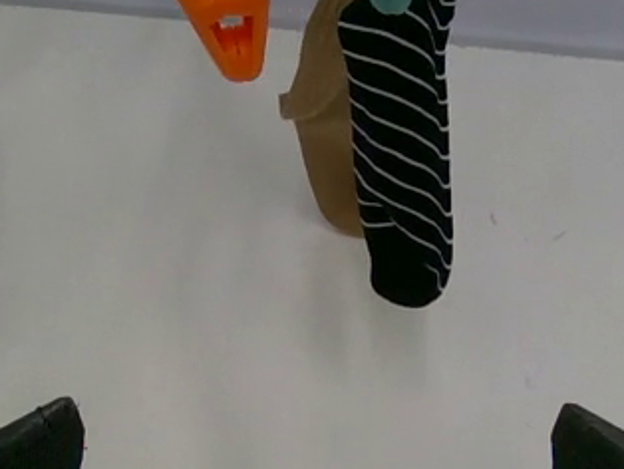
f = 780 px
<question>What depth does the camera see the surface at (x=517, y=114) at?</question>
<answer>The depth of the surface at (x=517, y=114) is 58 cm.</answer>
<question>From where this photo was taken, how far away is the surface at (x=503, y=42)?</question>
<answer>The camera sees the surface at (x=503, y=42) at a depth of 65 cm.</answer>
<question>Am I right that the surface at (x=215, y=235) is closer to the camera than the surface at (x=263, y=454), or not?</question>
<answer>no</answer>
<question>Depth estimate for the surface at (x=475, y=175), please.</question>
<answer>Relative to the camera, the surface at (x=475, y=175) sits at a depth of 54 cm.</answer>
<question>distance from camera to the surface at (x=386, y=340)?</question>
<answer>The camera sees the surface at (x=386, y=340) at a depth of 45 cm.</answer>
